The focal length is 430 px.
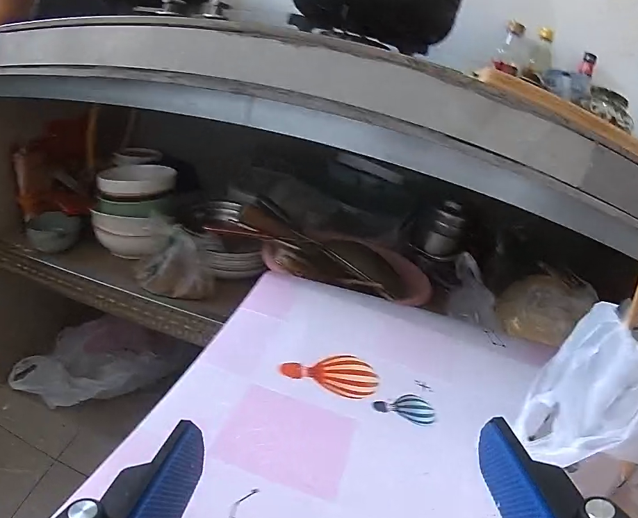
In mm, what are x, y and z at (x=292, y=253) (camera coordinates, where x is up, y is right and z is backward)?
(8, -40, -654)

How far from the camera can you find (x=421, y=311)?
542 mm

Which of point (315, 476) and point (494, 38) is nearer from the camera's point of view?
point (315, 476)

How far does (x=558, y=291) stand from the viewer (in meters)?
0.613

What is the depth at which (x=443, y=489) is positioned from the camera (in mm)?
285

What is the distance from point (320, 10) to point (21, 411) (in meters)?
0.987

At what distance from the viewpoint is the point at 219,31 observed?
411 mm

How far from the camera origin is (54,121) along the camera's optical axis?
2.579ft

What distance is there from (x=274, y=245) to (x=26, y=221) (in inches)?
20.99

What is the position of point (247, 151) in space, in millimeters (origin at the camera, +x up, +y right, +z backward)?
(262, -174, -1004)

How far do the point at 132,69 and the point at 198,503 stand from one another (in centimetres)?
45.9

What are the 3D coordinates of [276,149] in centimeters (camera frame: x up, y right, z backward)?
(25.0, -9.6, -94.8)

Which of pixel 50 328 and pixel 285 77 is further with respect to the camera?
pixel 50 328

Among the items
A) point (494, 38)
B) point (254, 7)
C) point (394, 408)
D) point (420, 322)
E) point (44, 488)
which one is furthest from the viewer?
point (254, 7)

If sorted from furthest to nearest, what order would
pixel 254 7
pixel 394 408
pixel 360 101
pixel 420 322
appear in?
pixel 254 7, pixel 420 322, pixel 360 101, pixel 394 408

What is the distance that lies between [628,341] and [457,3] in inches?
22.96

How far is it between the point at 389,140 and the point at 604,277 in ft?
2.400

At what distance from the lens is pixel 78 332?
0.966 m

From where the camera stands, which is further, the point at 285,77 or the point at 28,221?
the point at 28,221

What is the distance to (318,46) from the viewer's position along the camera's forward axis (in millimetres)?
399

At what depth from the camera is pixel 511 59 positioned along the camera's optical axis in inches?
31.52

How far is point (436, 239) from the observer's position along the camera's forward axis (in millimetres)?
882

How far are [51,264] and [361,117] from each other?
599 mm
